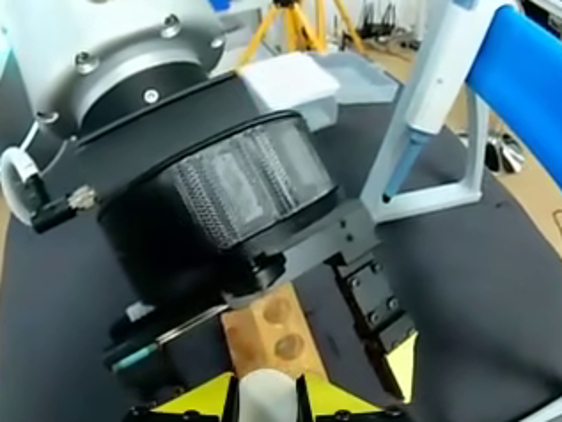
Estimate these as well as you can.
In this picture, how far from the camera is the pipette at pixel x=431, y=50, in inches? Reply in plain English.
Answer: From the lens, the pipette at pixel x=431, y=50 is about 9.0 in away.
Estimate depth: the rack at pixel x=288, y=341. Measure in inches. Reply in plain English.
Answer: Seen from the camera, the rack at pixel x=288, y=341 lies at a depth of 9.9 in.
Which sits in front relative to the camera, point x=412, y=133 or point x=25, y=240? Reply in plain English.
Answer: Out of point x=412, y=133 and point x=25, y=240, closest to the camera is point x=412, y=133.
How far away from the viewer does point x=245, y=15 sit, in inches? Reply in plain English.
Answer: In this image, the depth of point x=245, y=15 is roughly 78.5 in.
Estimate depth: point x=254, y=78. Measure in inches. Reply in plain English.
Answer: The depth of point x=254, y=78 is 20.4 in.
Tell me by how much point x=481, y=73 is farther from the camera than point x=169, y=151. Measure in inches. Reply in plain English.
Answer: The depth of point x=481, y=73 exceeds that of point x=169, y=151 by 3.8 in.
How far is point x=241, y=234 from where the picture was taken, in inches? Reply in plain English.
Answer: The range from the camera to point x=241, y=234 is 3.1 in.
